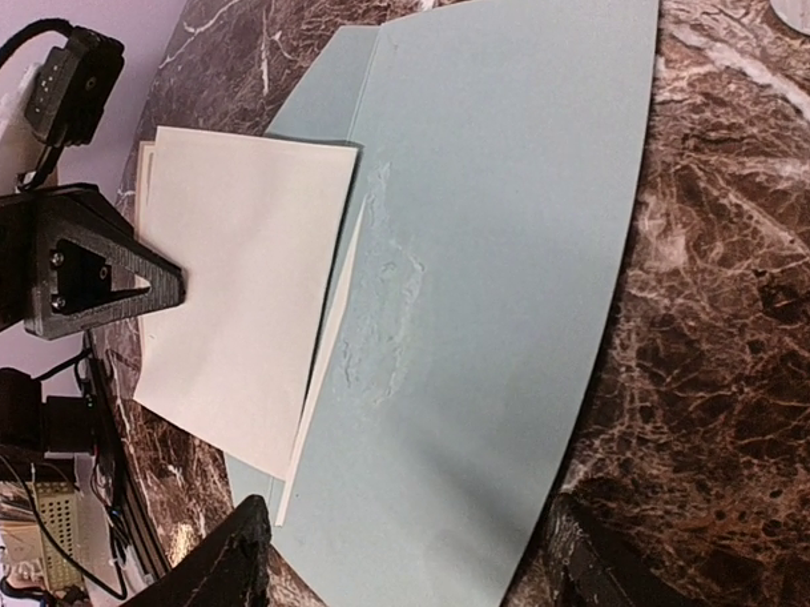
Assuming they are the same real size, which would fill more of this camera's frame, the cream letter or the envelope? the envelope
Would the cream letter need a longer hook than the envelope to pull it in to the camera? yes
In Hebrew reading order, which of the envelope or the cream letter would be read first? the envelope
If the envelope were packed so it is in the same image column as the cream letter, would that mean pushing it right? no
